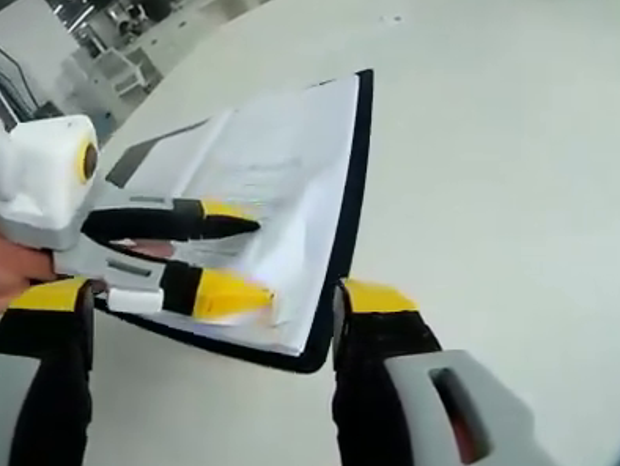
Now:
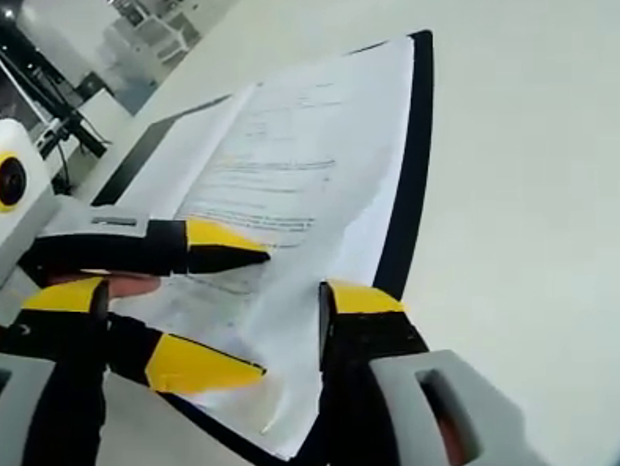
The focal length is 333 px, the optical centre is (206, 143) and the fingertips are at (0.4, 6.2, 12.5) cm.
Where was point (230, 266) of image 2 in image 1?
[230, 234]
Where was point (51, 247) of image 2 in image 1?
[101, 218]
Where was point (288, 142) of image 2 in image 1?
[262, 151]
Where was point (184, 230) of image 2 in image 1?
[201, 205]
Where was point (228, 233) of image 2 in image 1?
[232, 208]
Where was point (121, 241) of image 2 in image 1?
[155, 213]
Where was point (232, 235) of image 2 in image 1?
[234, 209]
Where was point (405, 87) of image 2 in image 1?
[350, 111]
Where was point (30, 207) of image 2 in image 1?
[92, 184]
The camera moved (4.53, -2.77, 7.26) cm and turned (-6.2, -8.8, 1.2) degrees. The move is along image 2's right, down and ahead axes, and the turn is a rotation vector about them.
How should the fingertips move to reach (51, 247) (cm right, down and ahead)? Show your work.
Match in image 1: (101, 218)
Lens distortion: too large to triangulate
Depth by eye: about 15.9 cm
Right of the camera: about -8.3 cm
Down from the camera: about 5.6 cm
Offset = (right, down, depth) - fingertips = (-8.3, 5.6, 15.9) - (0.4, 6.2, 12.5) = (-8.7, -0.6, 3.4) cm
Between the fingers? no
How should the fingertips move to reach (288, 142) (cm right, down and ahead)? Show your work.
Match in image 1: (262, 151)
Lens distortion: too large to triangulate
Depth by eye: about 25.4 cm
Right of the camera: about 6.4 cm
Down from the camera: about 0.0 cm
Offset = (right, down, depth) - fingertips = (6.4, 0.0, 25.4) - (0.4, 6.2, 12.5) = (6.0, -6.2, 12.9) cm
Between the fingers? no
